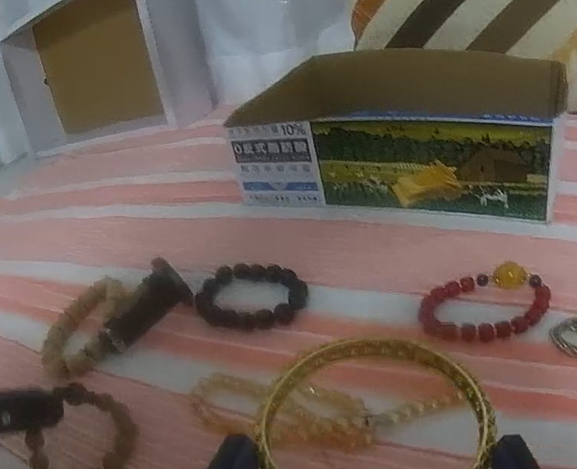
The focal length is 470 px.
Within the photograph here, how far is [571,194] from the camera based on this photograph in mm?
342

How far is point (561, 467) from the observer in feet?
0.504

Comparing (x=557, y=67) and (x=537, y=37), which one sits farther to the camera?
(x=537, y=37)

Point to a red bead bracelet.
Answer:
(483, 303)

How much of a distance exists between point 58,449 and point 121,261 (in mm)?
199

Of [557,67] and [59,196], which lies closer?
[557,67]

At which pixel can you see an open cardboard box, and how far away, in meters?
(404,155), 0.336 meters

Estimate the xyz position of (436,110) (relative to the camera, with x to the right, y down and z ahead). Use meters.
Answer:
(0.159, -0.143, 0.491)

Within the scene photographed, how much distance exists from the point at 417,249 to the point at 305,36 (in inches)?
18.41

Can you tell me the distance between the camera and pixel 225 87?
0.794 meters

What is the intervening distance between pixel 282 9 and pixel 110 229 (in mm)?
398

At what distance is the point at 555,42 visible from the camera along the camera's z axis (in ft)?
1.535

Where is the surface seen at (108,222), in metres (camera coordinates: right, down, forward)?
(-0.198, -0.019, 0.488)

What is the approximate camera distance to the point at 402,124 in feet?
1.057

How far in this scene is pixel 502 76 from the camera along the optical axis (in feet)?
1.426

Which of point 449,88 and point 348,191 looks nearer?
point 348,191

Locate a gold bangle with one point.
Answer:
[377, 438]

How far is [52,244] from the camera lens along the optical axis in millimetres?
486

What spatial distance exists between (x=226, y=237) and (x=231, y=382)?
167mm

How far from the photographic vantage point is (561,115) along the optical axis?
0.278 meters
